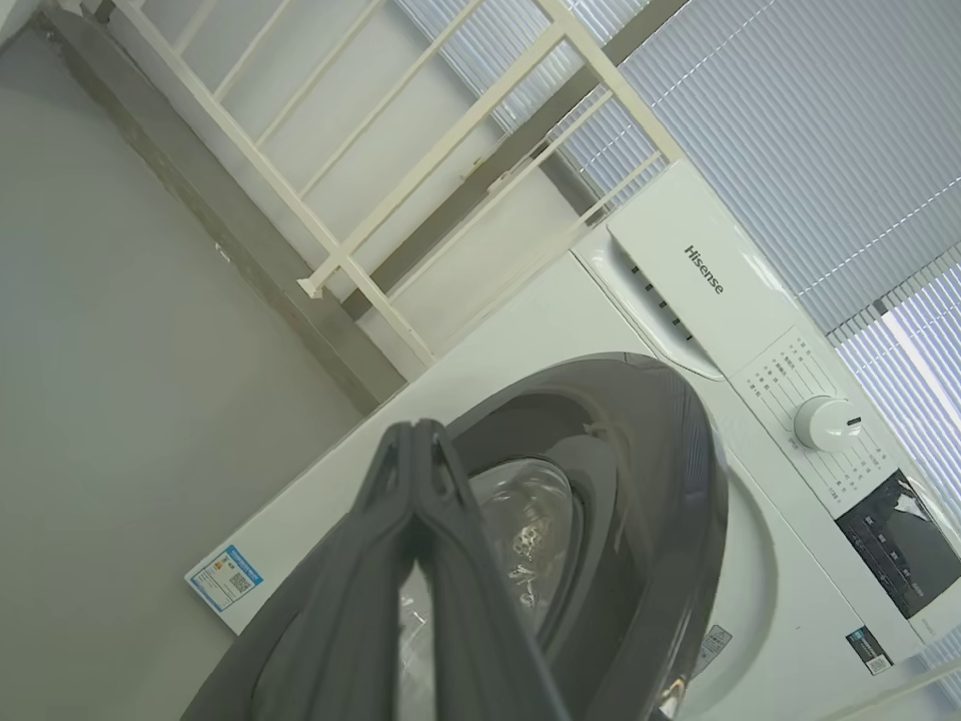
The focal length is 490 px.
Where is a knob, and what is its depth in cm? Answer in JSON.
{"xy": [827, 422], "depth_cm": 44.2}
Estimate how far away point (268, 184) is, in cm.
124.1
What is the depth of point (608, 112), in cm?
106.1
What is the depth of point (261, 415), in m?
0.981
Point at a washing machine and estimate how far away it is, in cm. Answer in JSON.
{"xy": [854, 579], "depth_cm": 47.8}
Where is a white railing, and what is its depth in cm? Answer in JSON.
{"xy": [565, 31], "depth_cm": 96.4}
